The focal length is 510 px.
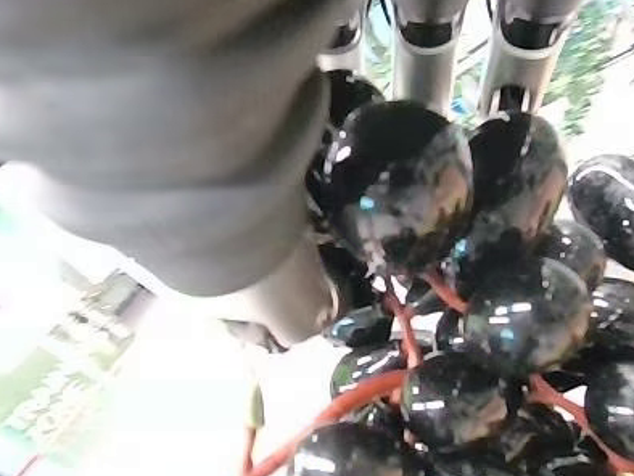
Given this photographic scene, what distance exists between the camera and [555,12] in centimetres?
9.9

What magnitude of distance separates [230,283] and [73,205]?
25 mm

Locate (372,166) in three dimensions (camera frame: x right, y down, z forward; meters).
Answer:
(0.010, -0.012, 0.087)

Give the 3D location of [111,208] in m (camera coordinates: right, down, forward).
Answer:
(-0.025, -0.004, 0.065)

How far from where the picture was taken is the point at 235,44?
0.055m

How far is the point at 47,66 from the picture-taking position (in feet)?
0.163

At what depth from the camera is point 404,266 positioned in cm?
9.2

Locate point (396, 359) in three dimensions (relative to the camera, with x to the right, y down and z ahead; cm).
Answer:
(1.8, 2.8, 11.5)

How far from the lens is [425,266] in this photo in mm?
93

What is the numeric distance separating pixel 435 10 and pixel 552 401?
0.092 m

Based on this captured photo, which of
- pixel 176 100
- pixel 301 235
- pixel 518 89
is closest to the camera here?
pixel 176 100

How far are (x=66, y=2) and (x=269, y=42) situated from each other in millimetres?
20

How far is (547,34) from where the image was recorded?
0.357 feet

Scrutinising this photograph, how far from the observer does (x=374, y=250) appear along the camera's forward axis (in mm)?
92

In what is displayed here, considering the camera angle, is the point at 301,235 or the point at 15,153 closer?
the point at 15,153

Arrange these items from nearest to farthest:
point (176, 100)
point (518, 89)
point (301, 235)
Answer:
point (176, 100) → point (301, 235) → point (518, 89)

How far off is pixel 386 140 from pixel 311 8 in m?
0.031

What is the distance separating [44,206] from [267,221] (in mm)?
28

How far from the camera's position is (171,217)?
0.066 m

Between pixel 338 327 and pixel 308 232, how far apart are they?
0.038 meters

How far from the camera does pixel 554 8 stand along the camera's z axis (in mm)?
96

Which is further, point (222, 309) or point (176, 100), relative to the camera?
point (222, 309)

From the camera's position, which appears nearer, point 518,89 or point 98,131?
point 98,131
